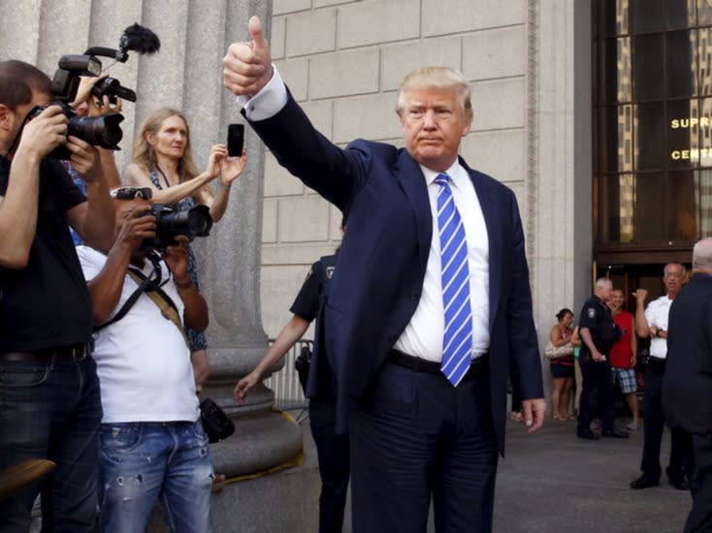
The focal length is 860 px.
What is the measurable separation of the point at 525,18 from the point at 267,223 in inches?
216

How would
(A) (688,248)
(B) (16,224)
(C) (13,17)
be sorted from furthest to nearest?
(A) (688,248) → (C) (13,17) → (B) (16,224)

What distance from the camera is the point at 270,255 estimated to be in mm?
15008

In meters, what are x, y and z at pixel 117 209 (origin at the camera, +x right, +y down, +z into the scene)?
(-0.91, -0.22, 3.29)

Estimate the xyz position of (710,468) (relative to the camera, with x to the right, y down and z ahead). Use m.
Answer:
(1.99, 1.14, 4.85)

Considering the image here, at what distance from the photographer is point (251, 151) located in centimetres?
513

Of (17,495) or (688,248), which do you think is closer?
(17,495)

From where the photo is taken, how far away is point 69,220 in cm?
310

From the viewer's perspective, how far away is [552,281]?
1308cm

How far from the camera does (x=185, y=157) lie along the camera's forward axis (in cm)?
406

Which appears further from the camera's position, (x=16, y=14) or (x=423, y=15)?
(x=423, y=15)

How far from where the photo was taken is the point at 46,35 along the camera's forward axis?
4.19 meters

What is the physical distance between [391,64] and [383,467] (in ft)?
40.0

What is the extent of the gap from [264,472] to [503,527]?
2.08 m

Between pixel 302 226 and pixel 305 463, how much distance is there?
9.91 meters

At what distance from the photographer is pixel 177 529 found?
328 centimetres

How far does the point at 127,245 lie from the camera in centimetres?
306

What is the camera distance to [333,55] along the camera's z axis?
588 inches

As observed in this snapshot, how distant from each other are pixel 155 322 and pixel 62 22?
183 centimetres

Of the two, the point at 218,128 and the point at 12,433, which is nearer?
the point at 12,433

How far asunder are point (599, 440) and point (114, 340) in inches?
339

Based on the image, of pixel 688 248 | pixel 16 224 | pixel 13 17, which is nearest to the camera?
pixel 16 224

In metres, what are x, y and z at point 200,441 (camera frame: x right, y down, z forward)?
(-0.60, 0.68, 3.34)
